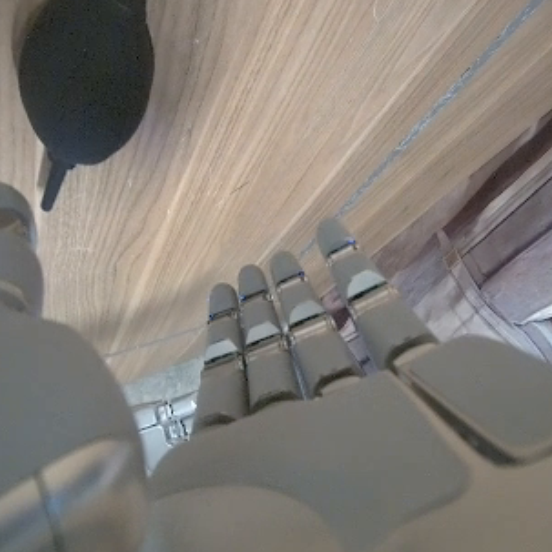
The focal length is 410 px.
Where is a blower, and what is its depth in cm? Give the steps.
Position in the image: (88, 70)
Opposite edges: (22, 99), (151, 78)
Size in the image = sqrt((151 - 22)^2 + (99 - 78)^2) = 131 px
True size ≈ 5.4 cm
Depth = focal length * true size / size in the image = 410 * 5.4 / 131 = 16.9 cm
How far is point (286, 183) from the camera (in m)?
0.396
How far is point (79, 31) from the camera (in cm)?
15.3
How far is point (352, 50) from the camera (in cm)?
27.6
